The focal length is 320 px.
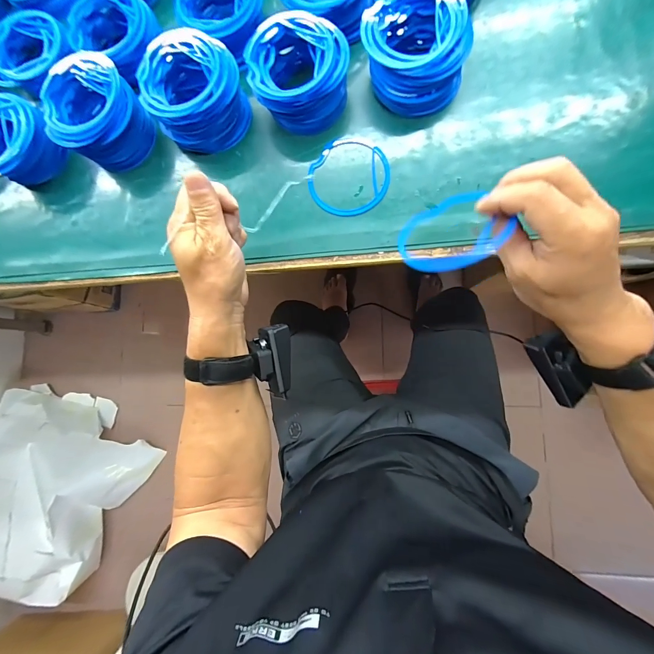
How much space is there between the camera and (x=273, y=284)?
37.63 inches

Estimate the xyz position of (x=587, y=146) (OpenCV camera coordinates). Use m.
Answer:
(0.276, -0.191, 0.336)

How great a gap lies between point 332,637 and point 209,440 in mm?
176

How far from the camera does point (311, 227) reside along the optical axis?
0.37m

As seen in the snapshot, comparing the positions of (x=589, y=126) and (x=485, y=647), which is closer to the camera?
(x=485, y=647)

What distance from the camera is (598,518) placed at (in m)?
0.87

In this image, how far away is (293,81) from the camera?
39.2 centimetres

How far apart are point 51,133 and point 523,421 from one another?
1.34 meters

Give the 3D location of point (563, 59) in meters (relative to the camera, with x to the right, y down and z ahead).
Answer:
(0.261, -0.295, 0.349)

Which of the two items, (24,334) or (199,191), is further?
(24,334)

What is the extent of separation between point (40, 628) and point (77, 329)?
104.8cm

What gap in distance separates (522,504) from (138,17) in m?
0.81

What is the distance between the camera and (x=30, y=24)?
0.42 meters

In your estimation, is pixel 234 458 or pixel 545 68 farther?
pixel 545 68

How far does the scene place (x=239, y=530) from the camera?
29.3 centimetres

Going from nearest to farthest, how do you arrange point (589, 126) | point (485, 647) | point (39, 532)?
1. point (485, 647)
2. point (589, 126)
3. point (39, 532)

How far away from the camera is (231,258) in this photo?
0.914 ft

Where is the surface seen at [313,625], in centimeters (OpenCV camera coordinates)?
(-0.8, 18.4, 19.5)

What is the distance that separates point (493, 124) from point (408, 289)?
74.4 cm

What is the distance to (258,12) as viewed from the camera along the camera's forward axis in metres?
0.38

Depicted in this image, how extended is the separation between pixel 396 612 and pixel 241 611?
104mm

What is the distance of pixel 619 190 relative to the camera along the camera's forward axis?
33.1 cm

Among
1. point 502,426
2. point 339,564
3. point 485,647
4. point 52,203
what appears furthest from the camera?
point 502,426
